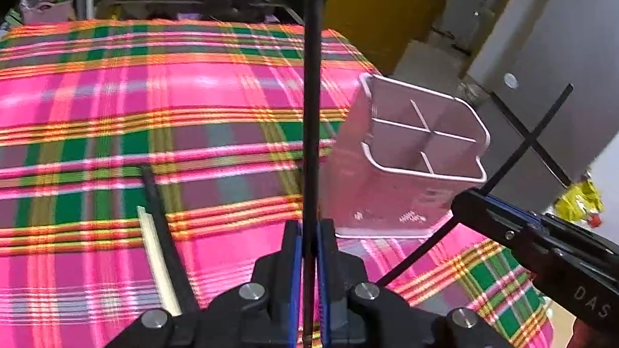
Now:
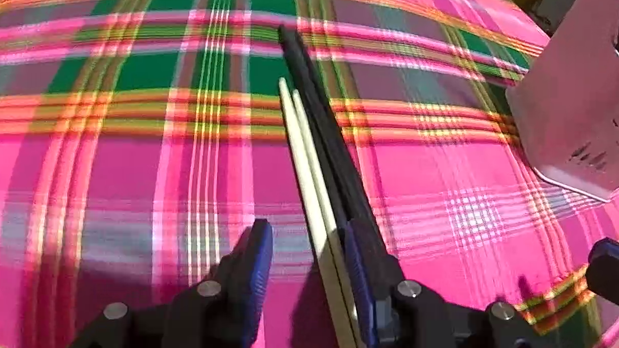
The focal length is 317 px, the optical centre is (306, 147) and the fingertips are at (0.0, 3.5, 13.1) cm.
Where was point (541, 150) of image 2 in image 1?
[332, 217]
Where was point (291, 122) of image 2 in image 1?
[146, 234]
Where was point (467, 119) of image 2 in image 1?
[267, 207]
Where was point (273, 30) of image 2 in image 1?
[135, 166]
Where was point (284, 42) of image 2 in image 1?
[142, 176]
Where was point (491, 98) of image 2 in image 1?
[297, 181]
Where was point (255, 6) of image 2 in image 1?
[125, 145]
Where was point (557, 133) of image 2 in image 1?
[339, 206]
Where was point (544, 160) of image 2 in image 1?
[337, 224]
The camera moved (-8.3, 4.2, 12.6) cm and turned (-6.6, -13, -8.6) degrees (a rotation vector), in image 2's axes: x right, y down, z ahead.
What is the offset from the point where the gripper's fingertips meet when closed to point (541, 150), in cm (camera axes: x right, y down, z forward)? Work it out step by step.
In image 1: (332, 217)
Lens distortion: too large to triangulate
Estimated depth ≈ 18.7 cm
Right of the camera ≈ 17.4 cm
Down from the camera ≈ 0.2 cm
Offset = (right, down, depth) − fingertips = (17.4, 0.2, 18.7) − (0.0, 3.5, 13.1) = (17.4, -3.3, 5.6) cm
Between the fingers? no
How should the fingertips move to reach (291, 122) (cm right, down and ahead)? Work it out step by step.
In image 1: (146, 234)
Lens distortion: too large to triangulate
Estimated depth ≈ 15.9 cm
Right of the camera = (x − centre x) × depth / focal length = (291 − 306) × 15.9 / 317 = -0.8 cm
Down from the camera = (y − centre y) × depth / focal length = (122 − 147) × 15.9 / 317 = -1.3 cm
Offset = (right, down, depth) − fingertips = (-0.8, -1.3, 15.9) − (0.0, 3.5, 13.1) = (-0.8, -4.8, 2.8) cm
Between the fingers? no
